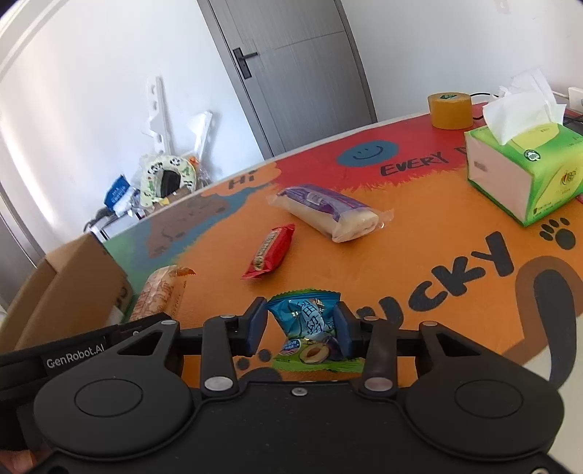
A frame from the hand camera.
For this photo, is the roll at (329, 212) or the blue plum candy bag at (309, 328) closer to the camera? The blue plum candy bag.
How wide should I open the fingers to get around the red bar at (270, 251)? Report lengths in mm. 25 millimeters.
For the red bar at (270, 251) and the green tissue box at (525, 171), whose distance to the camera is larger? The red bar.
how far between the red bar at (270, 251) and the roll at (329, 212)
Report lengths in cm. 6.3 centimeters.
